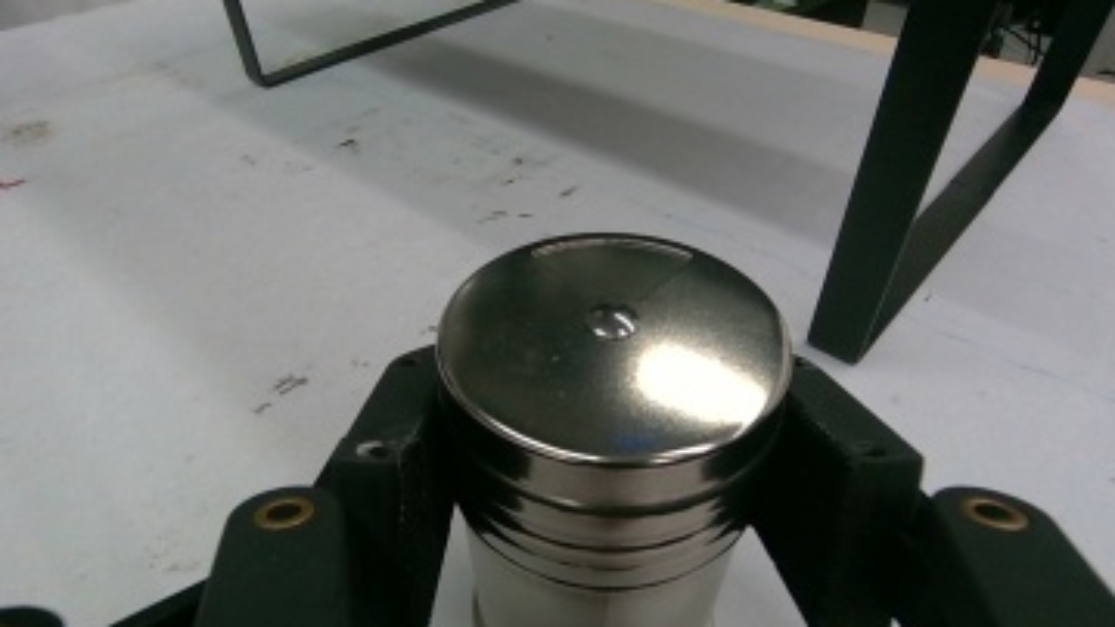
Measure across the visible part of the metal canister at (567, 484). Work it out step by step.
Physical size ≈ 3.0 cm
Edges: (459, 496), (755, 466)
Apparent size = √((755 − 459)² + (496 − 466)²) = 298 px
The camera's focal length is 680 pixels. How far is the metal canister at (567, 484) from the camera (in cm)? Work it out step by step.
Depth = focal length × physical size / apparent size = 680 × 3.0 / 298 = 6.8 cm
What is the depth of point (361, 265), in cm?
22.3
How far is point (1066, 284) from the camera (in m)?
0.204
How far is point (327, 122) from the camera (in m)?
0.306
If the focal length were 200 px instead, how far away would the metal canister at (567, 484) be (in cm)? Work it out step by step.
Depth = focal length × physical size / apparent size = 200 × 3.0 / 298 = 2.0 cm
